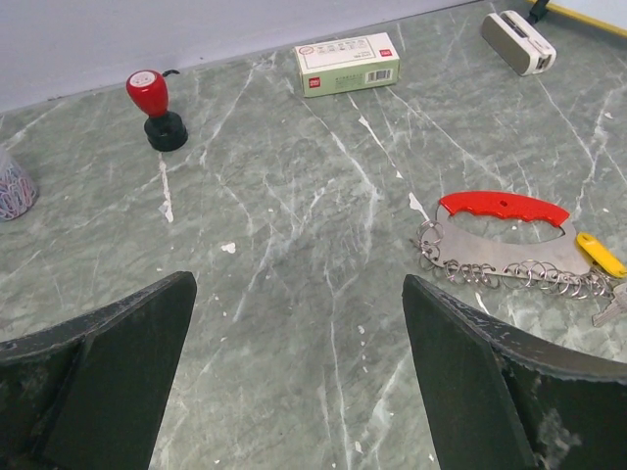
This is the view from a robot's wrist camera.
When the small yellow-headed key at (591, 245) is dragged toward the photo's centre, which side of it leads, right or left?
A) right
B) left
Answer:
B
Viewing this photo on a small screen that starts at the top and scrolls down, which of the silver key at (598, 320) or the small yellow-headed key at (591, 245) comes into view last?
A) the silver key
B) the small yellow-headed key
Answer:
A
Sweeping left in the camera image, does the gripper travel toward or away from the small yellow-headed key at (591, 245)?
A) away from
B) toward
Answer:
A
